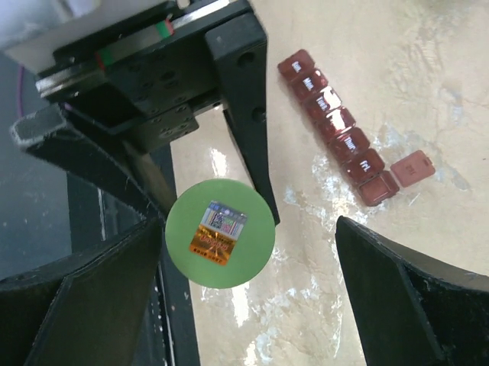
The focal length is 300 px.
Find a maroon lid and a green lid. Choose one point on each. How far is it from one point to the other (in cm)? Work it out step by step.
Maroon lid: pixel (299, 64), depth: about 35.1 cm
Green lid: pixel (219, 213), depth: about 13.5 cm
Gap across the image: about 17.2 cm
Depth gap = 35.1 - 13.5 = 21.6 cm
Straight-line distance = sqrt(gap across the image^2 + depth gap^2) = sqrt(17.2^2 + 21.6^2) = 27.6 cm
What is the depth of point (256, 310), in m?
0.35
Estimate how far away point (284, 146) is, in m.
0.37
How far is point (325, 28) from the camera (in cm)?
37.6
